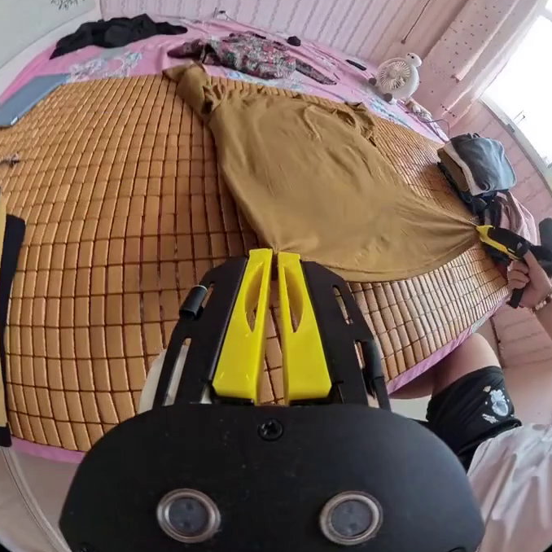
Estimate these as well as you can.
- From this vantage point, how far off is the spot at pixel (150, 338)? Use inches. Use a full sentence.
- Seen from the camera, the spot at pixel (150, 338) lies at a depth of 9.3 inches.
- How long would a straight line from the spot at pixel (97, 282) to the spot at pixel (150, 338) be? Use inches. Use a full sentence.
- The spot at pixel (97, 282) and the spot at pixel (150, 338) sit about 3.9 inches from each other.
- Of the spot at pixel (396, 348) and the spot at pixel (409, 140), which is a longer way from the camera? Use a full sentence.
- Comparing the spot at pixel (409, 140) and the spot at pixel (396, 348), the more distant object is the spot at pixel (409, 140).
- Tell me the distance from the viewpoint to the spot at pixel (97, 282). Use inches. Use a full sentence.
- From the lens, the spot at pixel (97, 282) is about 9.2 inches away.
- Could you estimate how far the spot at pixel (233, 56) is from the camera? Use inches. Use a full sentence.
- The estimated depth of the spot at pixel (233, 56) from the camera is 19.8 inches.
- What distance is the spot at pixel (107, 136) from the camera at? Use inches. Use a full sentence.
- The spot at pixel (107, 136) lies at roughly 12.2 inches from the camera.
